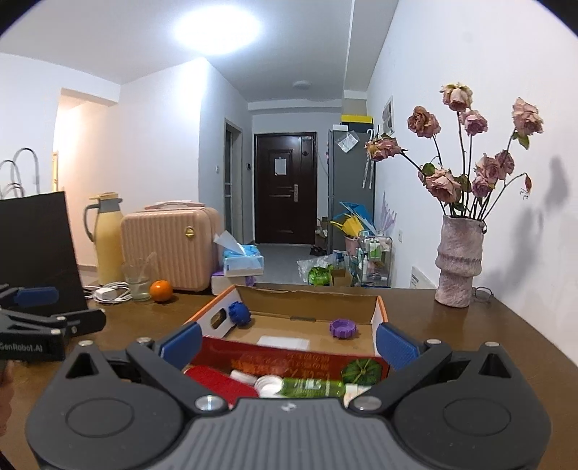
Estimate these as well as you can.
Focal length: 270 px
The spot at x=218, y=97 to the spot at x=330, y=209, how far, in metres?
approx 2.102 m
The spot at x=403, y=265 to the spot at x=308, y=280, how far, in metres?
approx 1.184 m
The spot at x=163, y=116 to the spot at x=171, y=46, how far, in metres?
approx 0.875 m
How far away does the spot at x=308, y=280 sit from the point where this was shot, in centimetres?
Looks like 279.2 cm.
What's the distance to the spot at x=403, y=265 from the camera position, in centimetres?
Looks like 179.5 cm.
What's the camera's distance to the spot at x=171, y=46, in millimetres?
Looks like 1974 mm.
